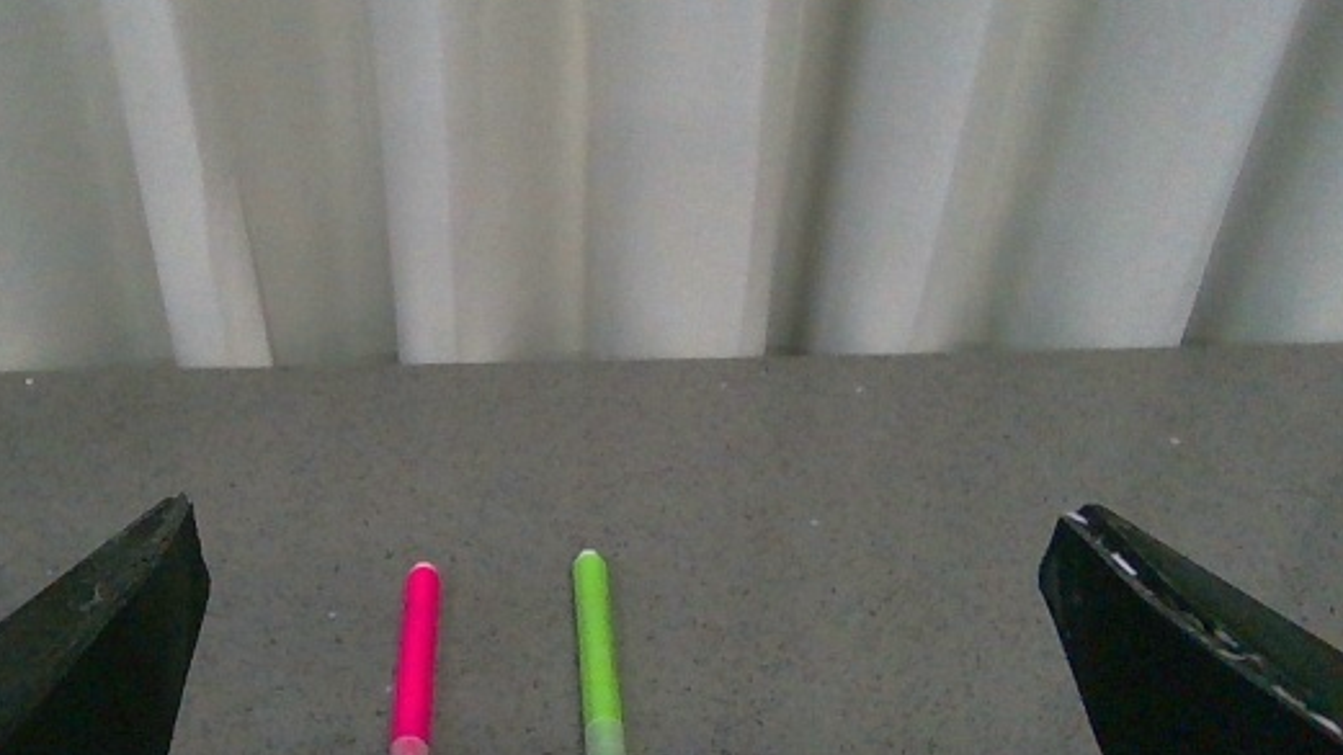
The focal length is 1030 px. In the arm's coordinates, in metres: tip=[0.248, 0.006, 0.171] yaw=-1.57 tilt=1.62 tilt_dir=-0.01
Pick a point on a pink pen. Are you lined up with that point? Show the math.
Pink pen: at (421, 606)
Going straight down, the gripper lands: below the picture
Offset right in the picture ~ -0.061 m
Offset up in the picture ~ 0.270 m
Picture right, in the arm's axes = (cos(yaw), sin(yaw)) = (cos(-1.57), sin(-1.57)) = (0.001, -1.000)
Picture up, in the arm's axes = (-sin(yaw), cos(yaw)) = (1.000, 0.001)
Move = offset right * picture right + offset up * picture up = -0.061 * (0.001, -1.000) + 0.270 * (1.000, 0.001) = (0.270, 0.061) m
Goal = tip + move = (0.248, 0.006) + (0.270, 0.061) = (0.518, 0.067) m
Length of the move = sqrt(0.270**2 + 0.061**2) = 0.277 m
Lined up (within 0.02 m)? 0.277 >= 0.02, so no
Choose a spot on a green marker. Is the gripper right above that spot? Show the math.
Green marker: at (599, 658)
Going straight down, the gripper lands: below the picture
Offset right in the picture ~ 0.017 m
Offset up in the picture ~ 0.238 m
Picture right, in the arm's axes = (cos(yaw), sin(yaw)) = (cos(-1.57), sin(-1.57)) = (0.001, -1.000)
Picture up, in the arm's axes = (-sin(yaw), cos(yaw)) = (1.000, 0.001)
Move = offset right * picture right + offset up * picture up = 0.017 * (0.001, -1.000) + 0.238 * (1.000, 0.001) = (0.238, -0.017) m
Goal = tip + move = (0.248, 0.006) + (0.238, -0.017) = (0.486, -0.011) m
Length of the move = sqrt(0.238**2 + (-0.017)**2) = 0.239 m
Lined up (within 0.02 m)? 0.239 >= 0.02, so no
